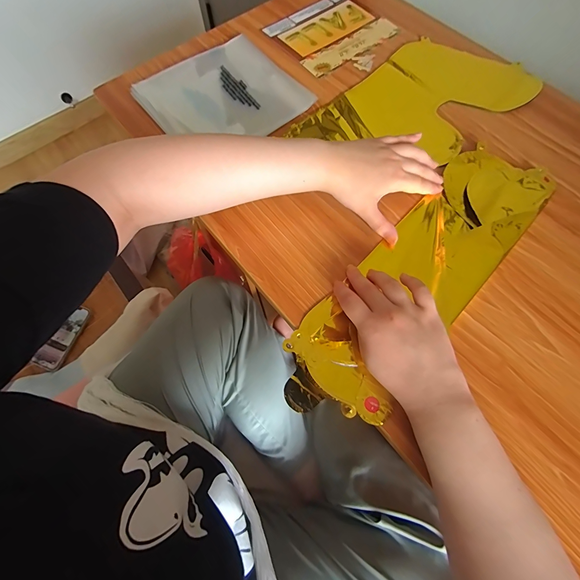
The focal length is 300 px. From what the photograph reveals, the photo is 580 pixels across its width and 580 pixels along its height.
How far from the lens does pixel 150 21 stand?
4.999 ft

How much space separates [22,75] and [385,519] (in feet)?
6.473

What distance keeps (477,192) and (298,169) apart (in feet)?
0.802

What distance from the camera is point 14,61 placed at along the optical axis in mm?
1247

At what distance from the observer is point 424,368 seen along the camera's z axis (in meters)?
0.269

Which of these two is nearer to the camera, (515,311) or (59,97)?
(515,311)

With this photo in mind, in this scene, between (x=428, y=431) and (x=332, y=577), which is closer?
(x=428, y=431)

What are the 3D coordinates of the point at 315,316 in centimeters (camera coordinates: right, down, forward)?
(2.9, 3.0, 34.6)

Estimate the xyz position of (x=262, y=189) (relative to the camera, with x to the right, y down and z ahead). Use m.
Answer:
(-0.030, -0.112, 0.340)

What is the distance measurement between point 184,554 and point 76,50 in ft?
6.301

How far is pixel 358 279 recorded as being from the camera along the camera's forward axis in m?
0.338

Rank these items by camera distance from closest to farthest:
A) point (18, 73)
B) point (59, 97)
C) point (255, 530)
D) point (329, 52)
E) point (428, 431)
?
point (428, 431)
point (255, 530)
point (329, 52)
point (18, 73)
point (59, 97)

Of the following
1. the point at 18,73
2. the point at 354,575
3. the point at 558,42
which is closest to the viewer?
the point at 354,575

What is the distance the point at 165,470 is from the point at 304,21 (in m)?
0.725

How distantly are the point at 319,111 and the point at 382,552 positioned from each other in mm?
615

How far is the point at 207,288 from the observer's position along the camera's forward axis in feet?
1.733

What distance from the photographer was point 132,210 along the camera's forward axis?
0.995 feet

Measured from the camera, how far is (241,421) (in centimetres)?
50.7

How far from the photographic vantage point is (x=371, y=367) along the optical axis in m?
0.291

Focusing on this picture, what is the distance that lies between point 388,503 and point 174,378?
1.190 ft

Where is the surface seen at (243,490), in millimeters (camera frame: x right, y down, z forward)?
(-70, 302, 459)

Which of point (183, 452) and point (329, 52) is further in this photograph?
point (329, 52)

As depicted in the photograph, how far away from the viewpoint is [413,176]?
37.4 centimetres
